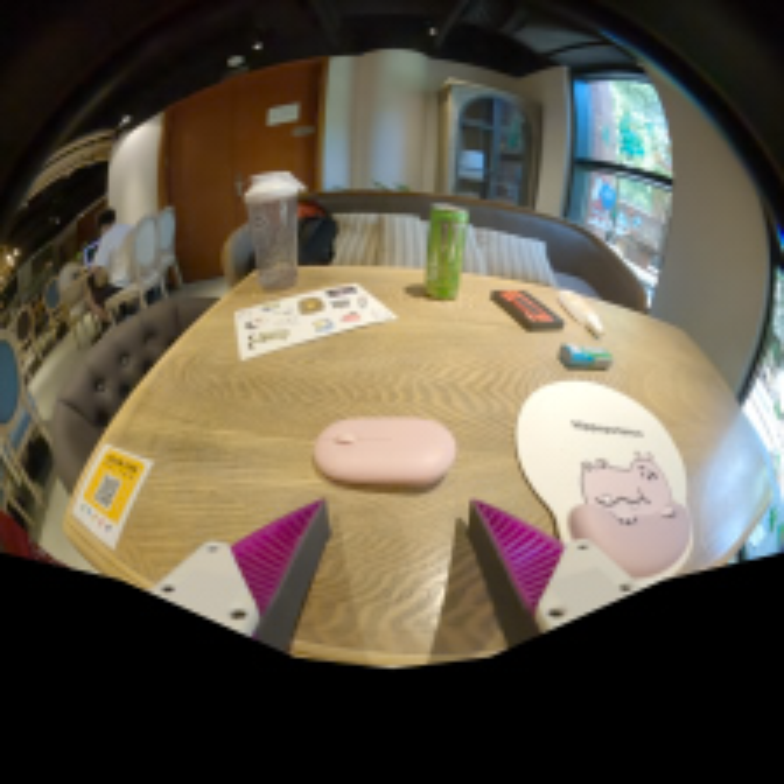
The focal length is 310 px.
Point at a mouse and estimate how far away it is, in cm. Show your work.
Location: (372, 449)
Edge pixels: (316, 451), (453, 451)
Apparent span = 453 - 316 = 137 px
Real span ≈ 10.2 cm
Distance from the camera = focal length * real span / apparent span = 310 * 10.2 / 137 = 23.1 cm
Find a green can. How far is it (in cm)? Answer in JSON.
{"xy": [446, 225], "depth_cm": 39.4}
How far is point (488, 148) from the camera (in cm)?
184.3
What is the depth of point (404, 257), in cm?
111.4
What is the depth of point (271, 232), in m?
0.423
